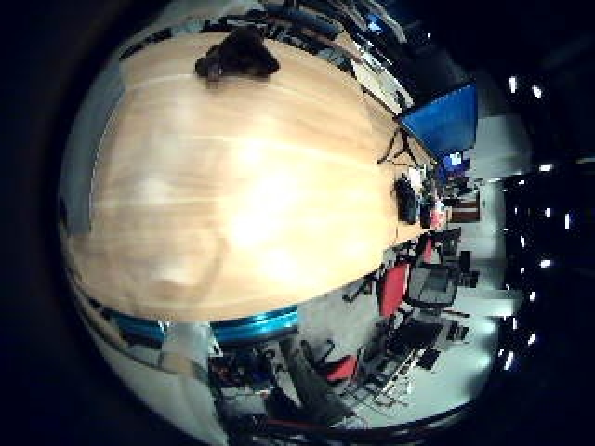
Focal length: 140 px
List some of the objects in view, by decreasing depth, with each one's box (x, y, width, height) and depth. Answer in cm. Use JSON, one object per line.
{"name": "red office chair", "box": [422, 238, 11, 26], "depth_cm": 147.5}
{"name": "red office chair", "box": [379, 260, 30, 58], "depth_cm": 96.7}

